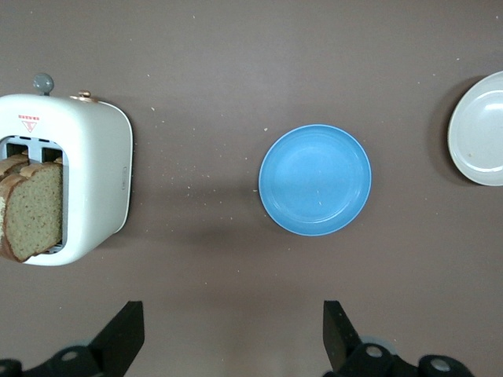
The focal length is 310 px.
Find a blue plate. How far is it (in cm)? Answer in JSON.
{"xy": [314, 179], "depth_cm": 55.0}
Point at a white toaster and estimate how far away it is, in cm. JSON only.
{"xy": [95, 181], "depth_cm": 40.4}
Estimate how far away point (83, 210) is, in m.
0.395
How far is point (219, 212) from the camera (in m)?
0.563
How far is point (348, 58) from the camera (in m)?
0.514
